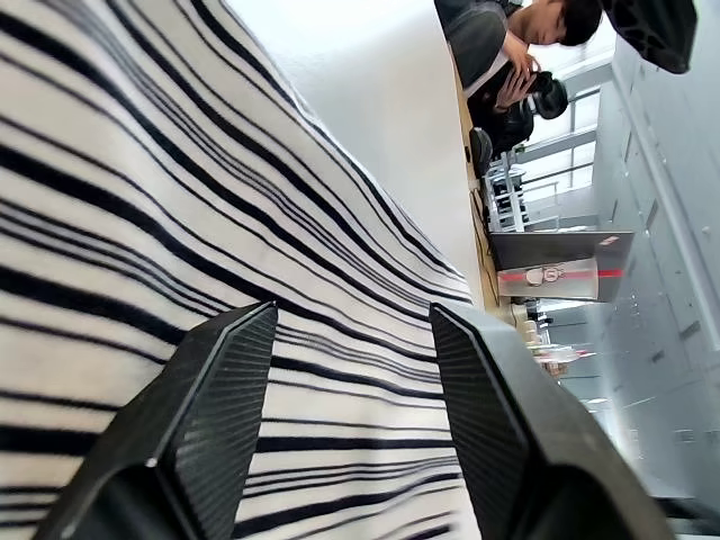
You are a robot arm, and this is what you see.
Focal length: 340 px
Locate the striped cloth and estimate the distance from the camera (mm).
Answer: column 125, row 215, 75 mm
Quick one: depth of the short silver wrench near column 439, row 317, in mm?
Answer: Not visible
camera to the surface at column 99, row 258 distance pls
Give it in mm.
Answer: 69 mm
